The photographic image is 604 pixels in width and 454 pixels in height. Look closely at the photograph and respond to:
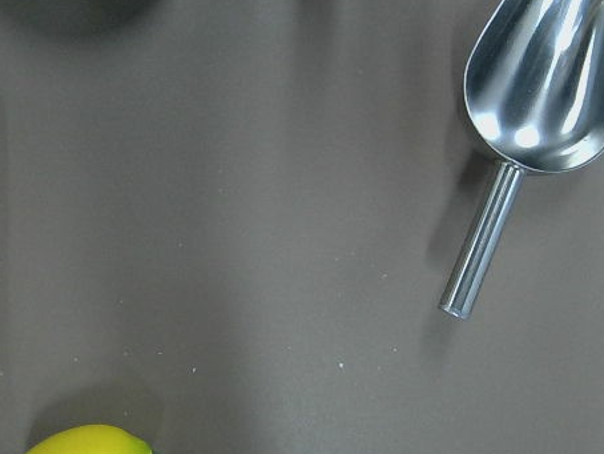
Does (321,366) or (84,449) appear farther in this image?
(321,366)

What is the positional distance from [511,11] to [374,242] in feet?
0.537

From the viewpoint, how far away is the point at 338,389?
0.408m

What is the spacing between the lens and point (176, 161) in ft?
1.307

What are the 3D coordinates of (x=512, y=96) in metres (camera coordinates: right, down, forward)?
(0.128, -0.079, 0.372)

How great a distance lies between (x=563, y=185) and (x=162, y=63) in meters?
0.271

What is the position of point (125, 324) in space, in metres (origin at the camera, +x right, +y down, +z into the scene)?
(-0.115, 0.064, 0.404)

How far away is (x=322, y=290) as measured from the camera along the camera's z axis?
404mm

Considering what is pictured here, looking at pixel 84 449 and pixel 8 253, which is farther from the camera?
pixel 8 253

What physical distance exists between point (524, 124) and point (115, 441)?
0.315m

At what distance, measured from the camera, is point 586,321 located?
40.7 cm

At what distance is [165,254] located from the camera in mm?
402

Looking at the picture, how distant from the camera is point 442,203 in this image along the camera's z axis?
40.1cm

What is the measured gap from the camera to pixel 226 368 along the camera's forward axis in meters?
0.407

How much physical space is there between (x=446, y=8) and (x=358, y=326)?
213 mm

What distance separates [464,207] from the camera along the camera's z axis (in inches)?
15.81

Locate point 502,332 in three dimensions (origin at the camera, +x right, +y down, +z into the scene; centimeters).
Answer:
(13.4, 7.0, 40.7)

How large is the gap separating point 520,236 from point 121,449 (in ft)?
0.936

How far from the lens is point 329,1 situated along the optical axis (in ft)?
1.289

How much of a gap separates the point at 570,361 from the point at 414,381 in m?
0.106

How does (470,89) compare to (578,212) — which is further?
(578,212)
